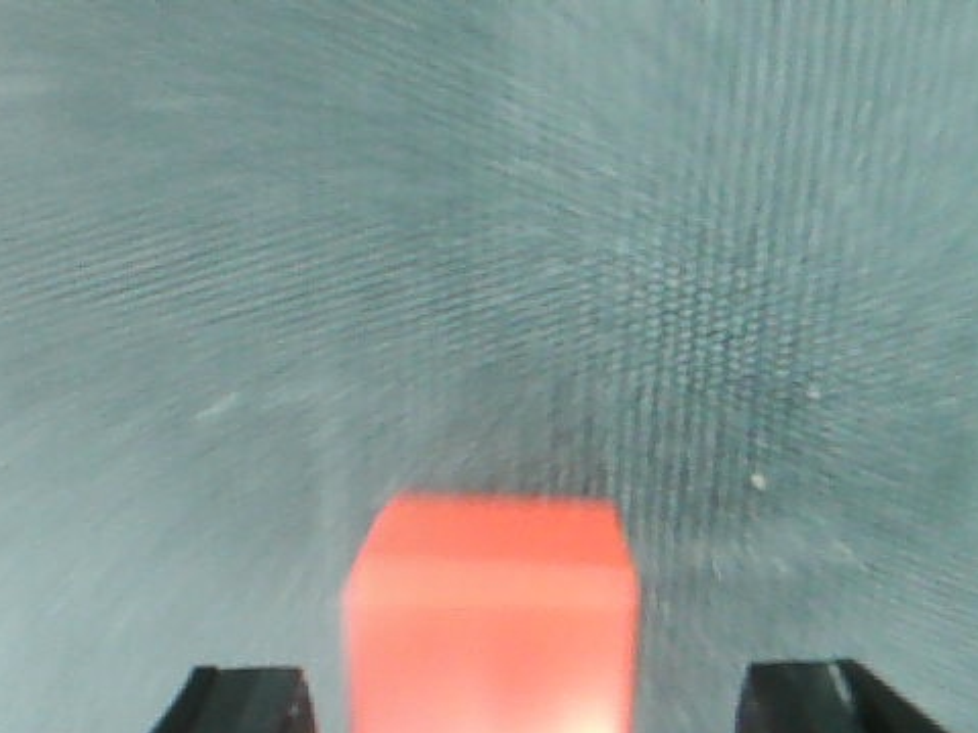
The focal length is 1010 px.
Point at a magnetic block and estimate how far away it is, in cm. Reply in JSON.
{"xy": [491, 672], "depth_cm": 12.8}
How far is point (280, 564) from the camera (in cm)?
16.2
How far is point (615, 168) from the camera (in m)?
0.145
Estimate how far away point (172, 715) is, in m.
0.099
